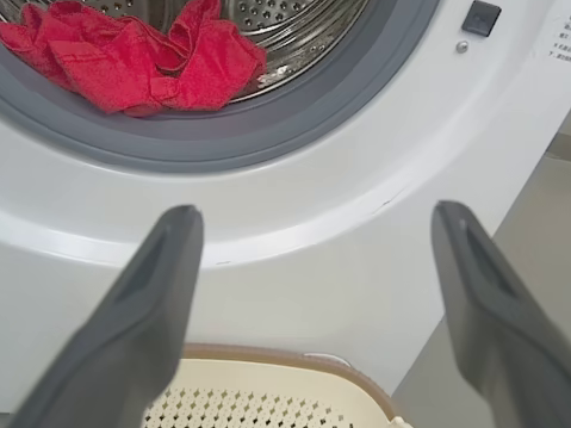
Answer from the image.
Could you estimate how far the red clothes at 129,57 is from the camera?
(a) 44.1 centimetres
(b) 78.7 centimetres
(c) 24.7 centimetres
a
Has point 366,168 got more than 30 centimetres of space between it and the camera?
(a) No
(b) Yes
b
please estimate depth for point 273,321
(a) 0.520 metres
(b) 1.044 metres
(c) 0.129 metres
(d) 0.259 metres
a
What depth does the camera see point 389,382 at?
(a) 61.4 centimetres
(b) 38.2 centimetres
a
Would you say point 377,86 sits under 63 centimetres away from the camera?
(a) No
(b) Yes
b
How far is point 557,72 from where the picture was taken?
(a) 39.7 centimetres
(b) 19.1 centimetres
a
